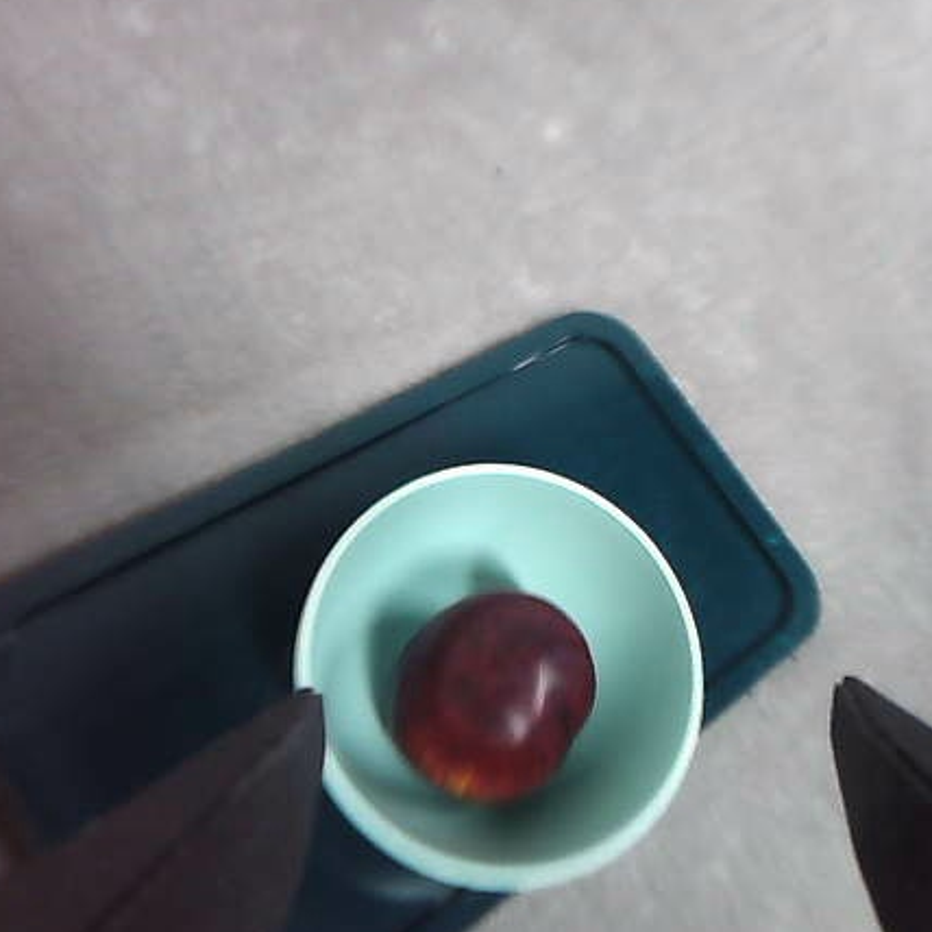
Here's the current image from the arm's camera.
[INFO] lens-to-pale green bowl located at 471,528 distance: 0.34 m
[INFO] the dark tray located at 118,656 approach depth from fingertips: 0.16 m
[INFO] the dark tray located at 118,656 lateral displacement relative to the gripper: left by 0.14 m
